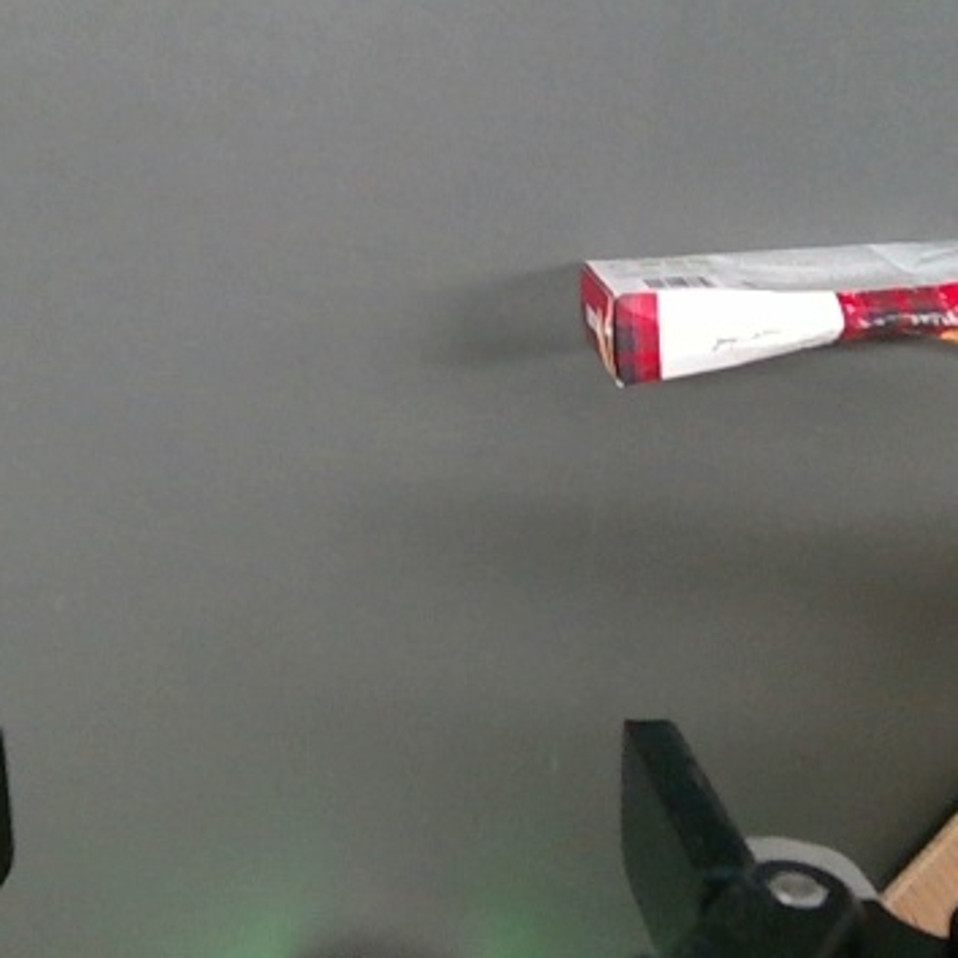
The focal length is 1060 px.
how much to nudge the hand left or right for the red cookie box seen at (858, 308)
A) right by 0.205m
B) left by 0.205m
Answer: A) right by 0.205m
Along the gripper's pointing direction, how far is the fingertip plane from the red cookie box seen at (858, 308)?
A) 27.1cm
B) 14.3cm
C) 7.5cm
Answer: A) 27.1cm
